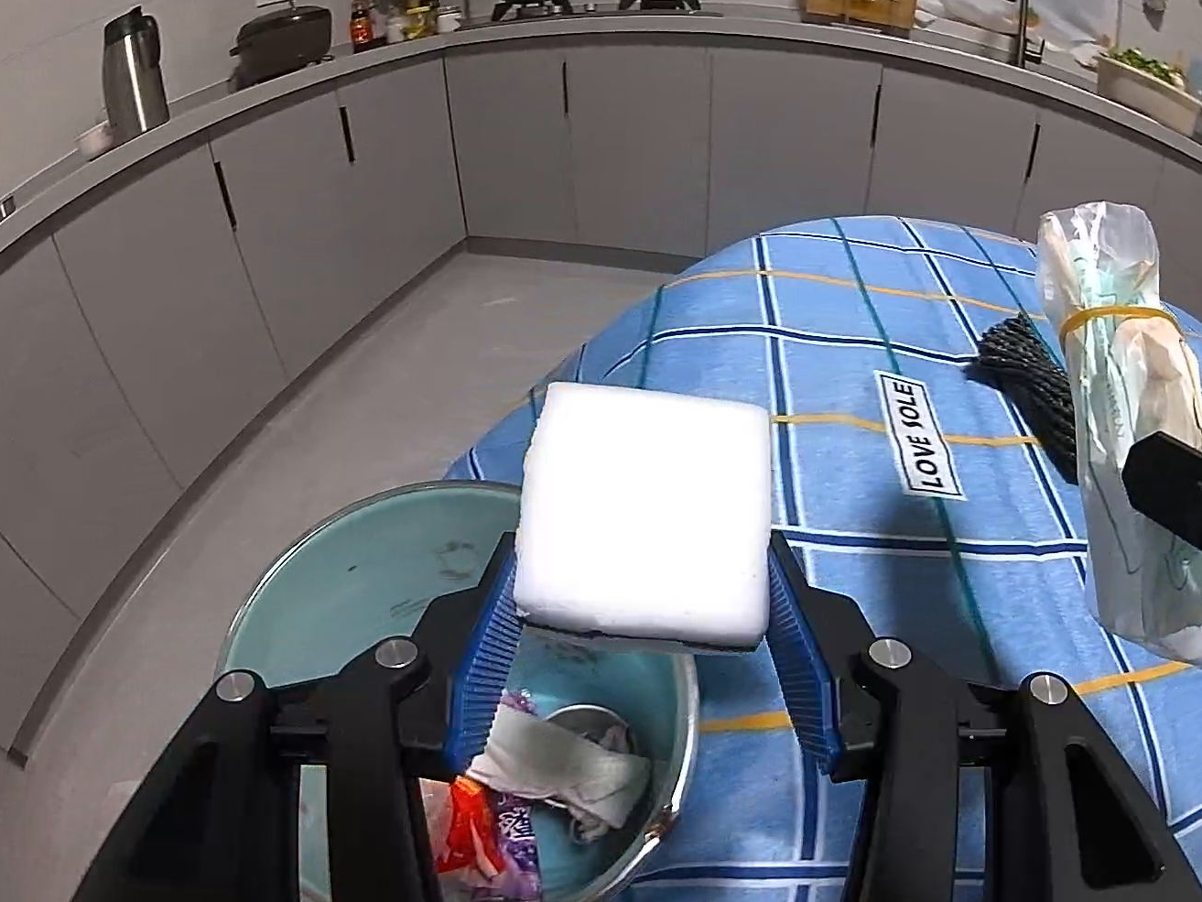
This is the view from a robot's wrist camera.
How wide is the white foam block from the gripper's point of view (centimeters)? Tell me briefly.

Roughly 5.1cm.

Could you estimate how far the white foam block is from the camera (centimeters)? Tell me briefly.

Around 11.6cm.

